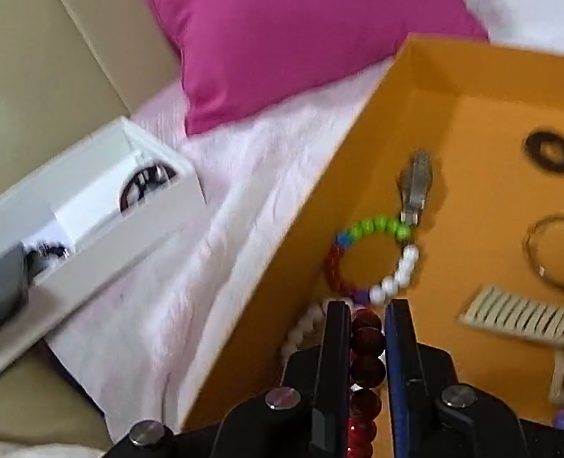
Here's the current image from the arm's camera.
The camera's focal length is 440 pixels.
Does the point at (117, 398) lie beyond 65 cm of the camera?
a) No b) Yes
a
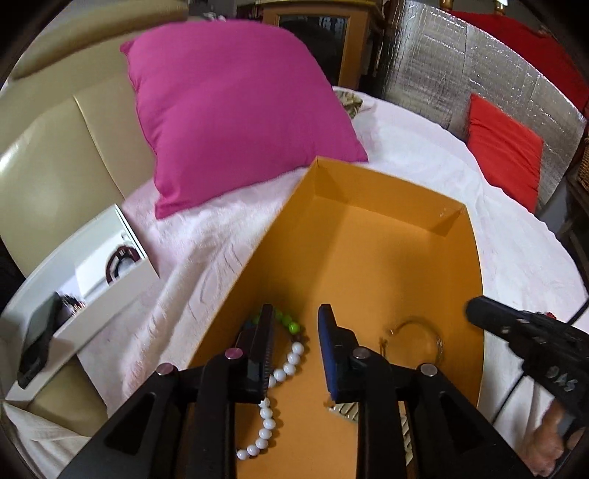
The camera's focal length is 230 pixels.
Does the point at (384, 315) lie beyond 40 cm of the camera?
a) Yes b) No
b
